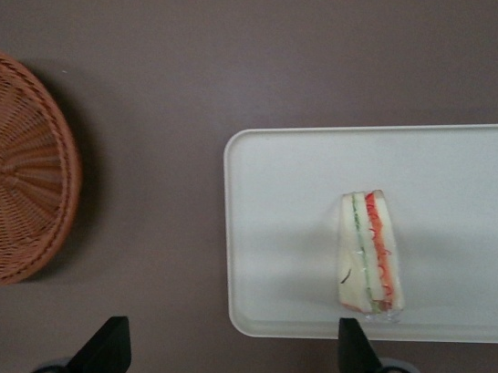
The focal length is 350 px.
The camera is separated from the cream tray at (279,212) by forty-four centimetres.
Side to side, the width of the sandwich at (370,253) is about seven centimetres.
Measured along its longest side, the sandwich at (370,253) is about fifteen centimetres.
